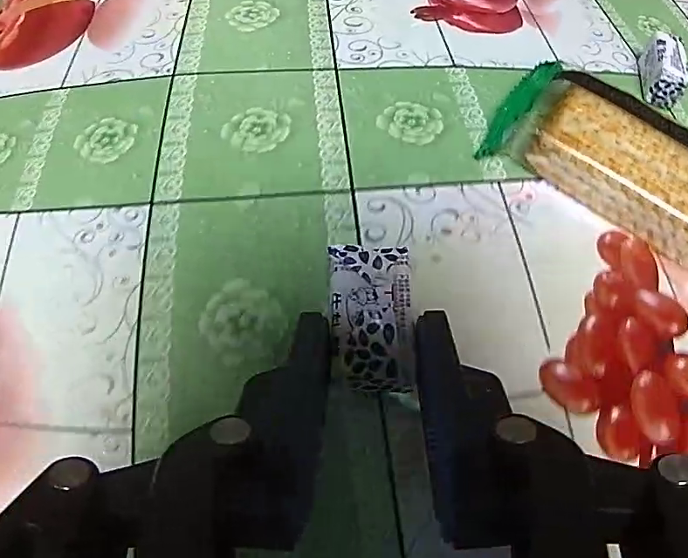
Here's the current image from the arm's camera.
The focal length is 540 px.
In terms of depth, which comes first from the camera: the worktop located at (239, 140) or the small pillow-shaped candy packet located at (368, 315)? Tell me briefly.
Closer: the small pillow-shaped candy packet
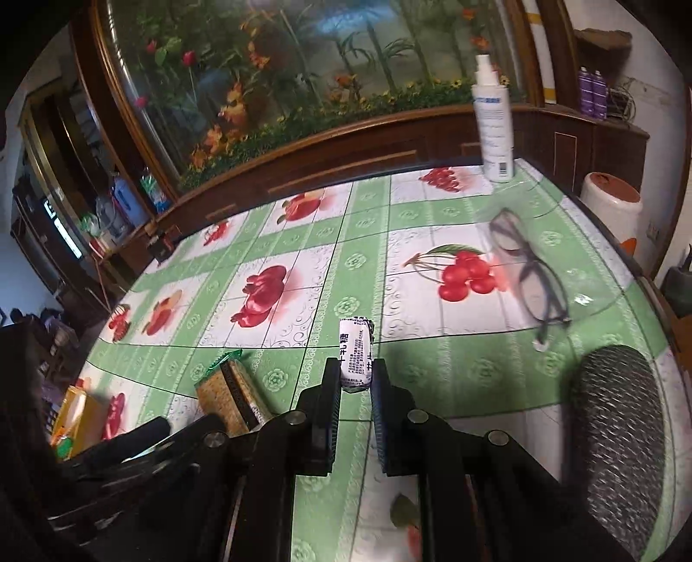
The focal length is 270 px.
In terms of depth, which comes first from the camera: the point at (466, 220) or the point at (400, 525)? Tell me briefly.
Closer: the point at (400, 525)
